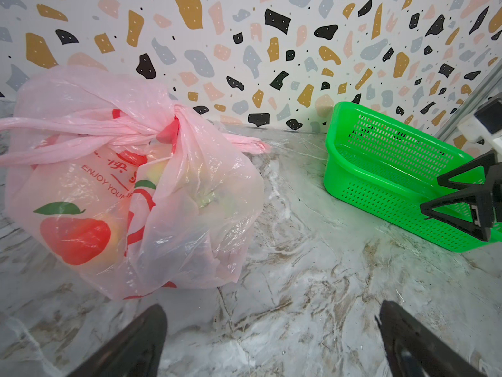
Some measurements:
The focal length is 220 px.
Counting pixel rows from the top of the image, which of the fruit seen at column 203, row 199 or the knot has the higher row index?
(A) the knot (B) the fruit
B
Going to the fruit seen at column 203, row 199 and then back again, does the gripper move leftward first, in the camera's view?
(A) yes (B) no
A
